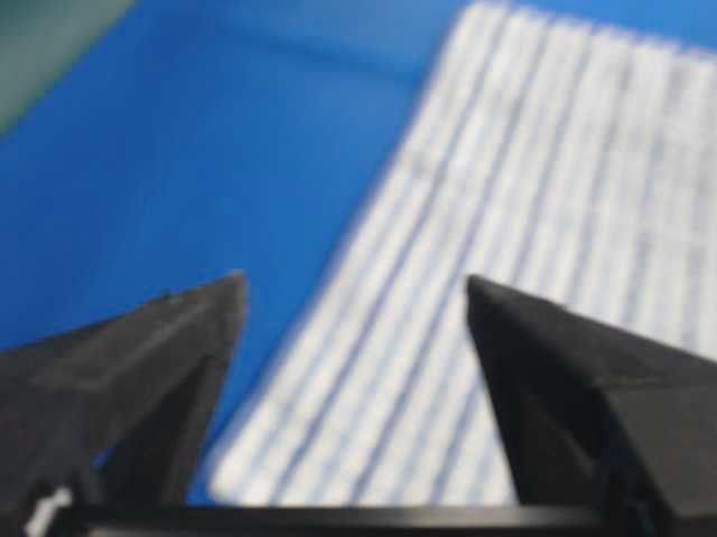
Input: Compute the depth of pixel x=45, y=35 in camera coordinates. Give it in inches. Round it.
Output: 16
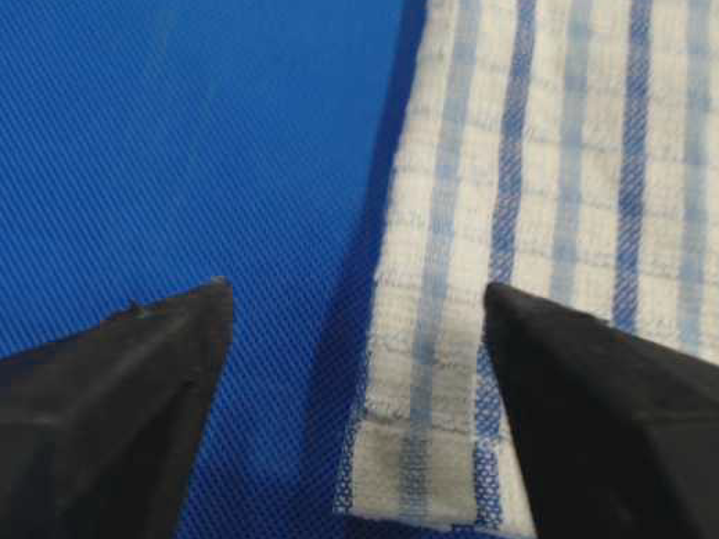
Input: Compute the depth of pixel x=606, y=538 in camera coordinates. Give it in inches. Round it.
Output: 5
